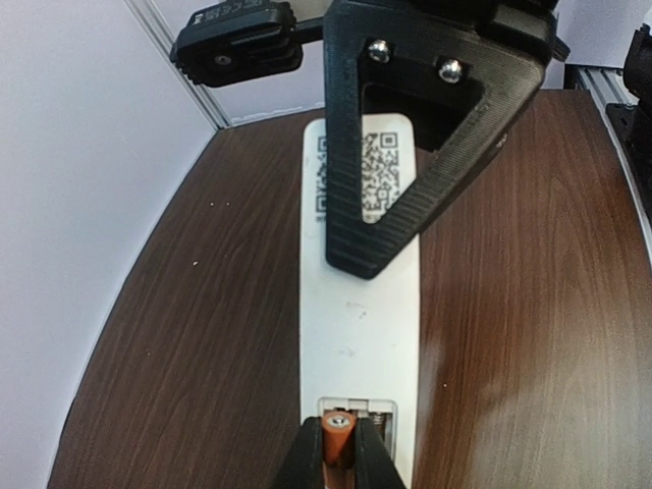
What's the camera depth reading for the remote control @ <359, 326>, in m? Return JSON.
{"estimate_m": 0.096}

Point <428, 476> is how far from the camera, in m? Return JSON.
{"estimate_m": 0.218}

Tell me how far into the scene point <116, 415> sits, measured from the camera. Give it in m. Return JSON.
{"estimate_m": 0.353}

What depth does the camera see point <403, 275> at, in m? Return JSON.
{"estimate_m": 0.095}

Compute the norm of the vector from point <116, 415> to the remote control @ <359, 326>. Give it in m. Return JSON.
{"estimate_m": 0.433}

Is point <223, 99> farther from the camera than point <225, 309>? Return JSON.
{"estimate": true}

